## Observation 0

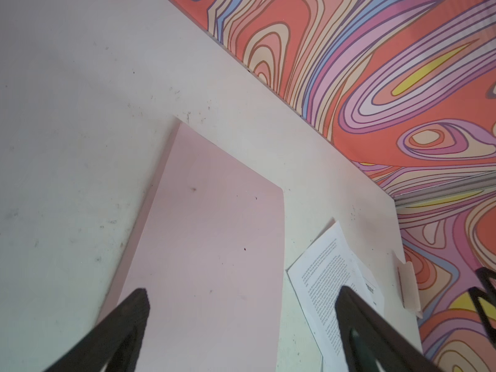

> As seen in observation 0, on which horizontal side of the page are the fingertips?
Left
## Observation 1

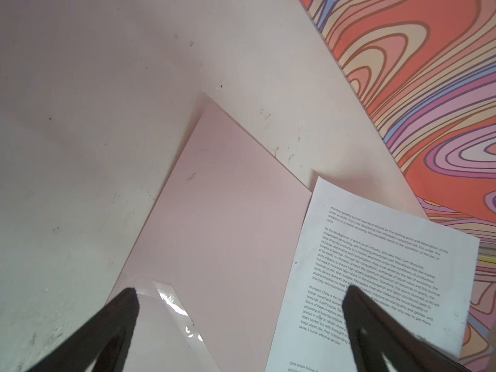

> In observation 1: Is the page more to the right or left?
Right
